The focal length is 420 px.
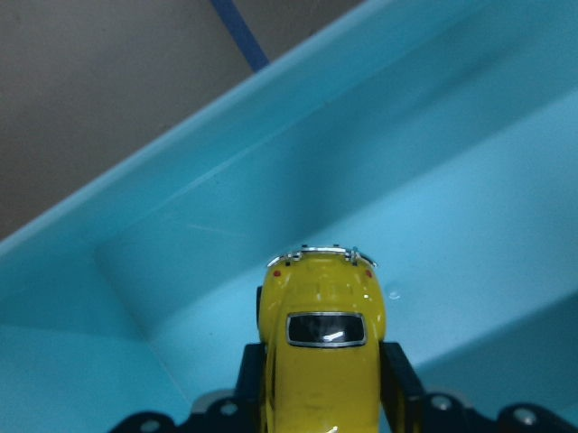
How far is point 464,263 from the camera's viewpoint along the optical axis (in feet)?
0.710

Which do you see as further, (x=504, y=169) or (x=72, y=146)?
(x=72, y=146)

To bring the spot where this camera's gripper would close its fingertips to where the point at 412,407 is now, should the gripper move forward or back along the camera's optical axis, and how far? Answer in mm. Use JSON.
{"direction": "back", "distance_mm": 41}

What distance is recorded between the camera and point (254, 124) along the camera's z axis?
0.189 m

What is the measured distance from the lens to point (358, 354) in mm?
143

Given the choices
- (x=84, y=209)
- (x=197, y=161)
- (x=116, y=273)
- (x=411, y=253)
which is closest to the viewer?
(x=84, y=209)

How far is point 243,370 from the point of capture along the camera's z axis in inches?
5.33

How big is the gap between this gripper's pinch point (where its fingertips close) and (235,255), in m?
0.091

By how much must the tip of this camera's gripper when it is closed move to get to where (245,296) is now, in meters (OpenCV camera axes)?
(-0.039, -0.013, 0.075)

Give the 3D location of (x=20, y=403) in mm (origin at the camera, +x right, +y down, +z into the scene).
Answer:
(-115, 80, 174)

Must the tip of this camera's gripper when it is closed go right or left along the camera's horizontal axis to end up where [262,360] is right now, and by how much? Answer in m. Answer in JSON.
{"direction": "left", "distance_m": 0.022}

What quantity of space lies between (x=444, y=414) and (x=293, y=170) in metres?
0.141

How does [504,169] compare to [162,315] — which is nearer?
[504,169]

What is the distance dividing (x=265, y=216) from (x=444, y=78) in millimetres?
115

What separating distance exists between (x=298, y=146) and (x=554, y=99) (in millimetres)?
125

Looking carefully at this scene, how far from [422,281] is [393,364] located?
0.092m

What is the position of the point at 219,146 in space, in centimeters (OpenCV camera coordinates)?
(-3.5, -3.1, 19.2)

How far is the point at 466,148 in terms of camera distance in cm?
20.7

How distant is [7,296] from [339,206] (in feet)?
0.538

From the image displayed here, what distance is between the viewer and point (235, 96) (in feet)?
0.485

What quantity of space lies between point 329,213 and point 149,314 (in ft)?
0.399

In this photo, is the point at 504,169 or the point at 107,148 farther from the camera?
the point at 107,148

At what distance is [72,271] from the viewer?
0.230 meters

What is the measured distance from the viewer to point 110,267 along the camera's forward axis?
24.3 centimetres

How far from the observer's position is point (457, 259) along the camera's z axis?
217 millimetres

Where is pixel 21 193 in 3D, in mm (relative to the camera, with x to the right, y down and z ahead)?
(-162, -12, 247)

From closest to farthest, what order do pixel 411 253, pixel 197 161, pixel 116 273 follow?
pixel 197 161, pixel 411 253, pixel 116 273
